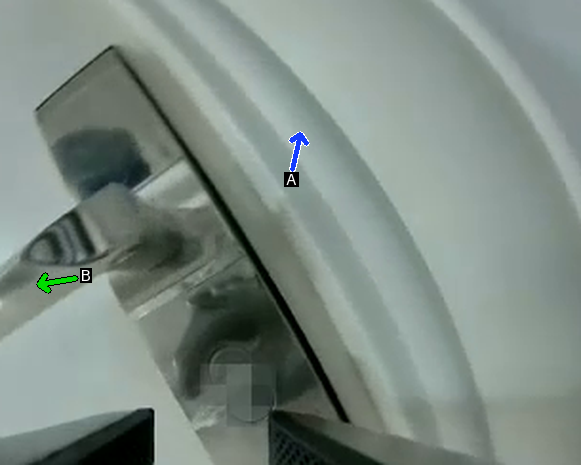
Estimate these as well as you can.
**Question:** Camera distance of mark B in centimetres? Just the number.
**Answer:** 6

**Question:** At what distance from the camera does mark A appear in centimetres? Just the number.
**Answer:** 11

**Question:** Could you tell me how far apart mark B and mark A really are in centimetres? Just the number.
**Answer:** 10

